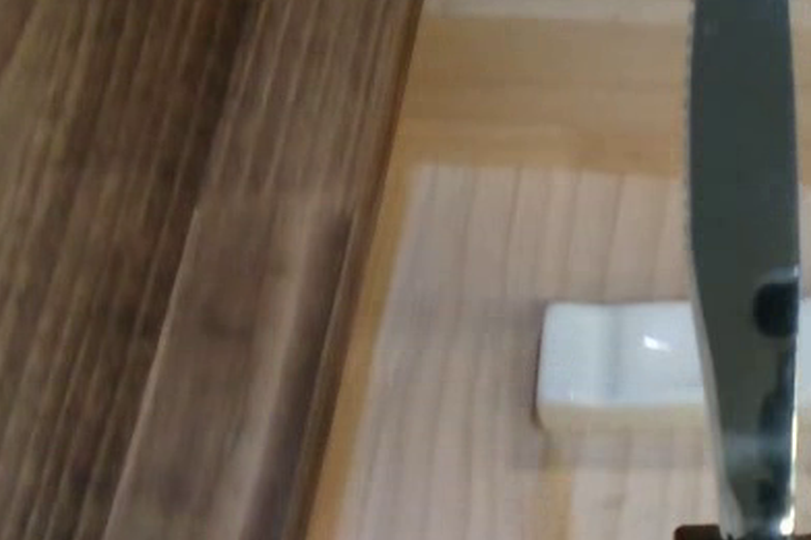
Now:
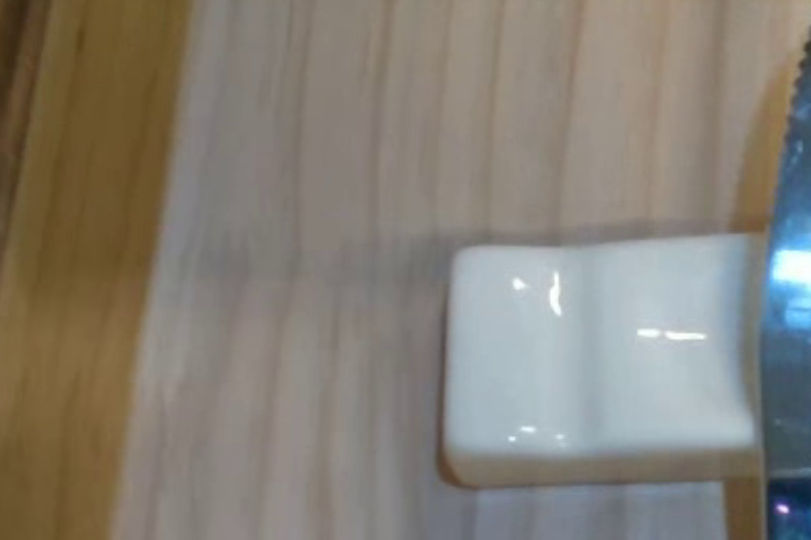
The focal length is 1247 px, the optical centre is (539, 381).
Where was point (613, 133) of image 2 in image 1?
[635, 251]
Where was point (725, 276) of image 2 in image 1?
[687, 322]
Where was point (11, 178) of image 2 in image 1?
[371, 243]
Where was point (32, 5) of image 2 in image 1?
[382, 174]
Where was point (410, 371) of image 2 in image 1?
[519, 371]
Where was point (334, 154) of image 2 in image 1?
[482, 257]
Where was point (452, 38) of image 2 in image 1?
[550, 198]
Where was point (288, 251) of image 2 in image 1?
[455, 307]
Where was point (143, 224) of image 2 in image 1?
[377, 290]
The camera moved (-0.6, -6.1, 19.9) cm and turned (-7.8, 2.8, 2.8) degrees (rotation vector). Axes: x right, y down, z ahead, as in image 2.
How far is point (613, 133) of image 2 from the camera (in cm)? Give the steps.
Match in image 1: (635, 251)
Lens distortion: small
Corrected for the turn = (635, 251) rotated by (7.8, -2.8, -2.8) degrees = (565, 73)
Shift in y = 73 - 133 = -60 px
Pixels from centre = 73 - 381 = -308 px
Depth = (focal length × move down - pixels from centre × move ahead) / shift = (1247 × (-6.1) - (-308) × 19.9) / (-60) = (-7606.7 - (-6129.2)) / (-60) = -1477.5 / (-60) = 24.6 cm
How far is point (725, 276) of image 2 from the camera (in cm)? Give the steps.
Match in image 1: (687, 322)
Lens distortion: small
Corrected for the turn = (687, 322) rotated by (7.8, -2.8, -2.8) degrees = (620, 145)
Shift in y = 145 - 276 = -131 px
Pixels from centre = 145 - 381 = -236 px
Depth = (focal length × move down - pixels from centre × move ahead) / shift = (1247 × (-6.1) - (-236) × 19.9) / (-131) = (-7606.7 - (-4696.4)) / (-131) = -2910.3 / (-131) = 22.2 cm
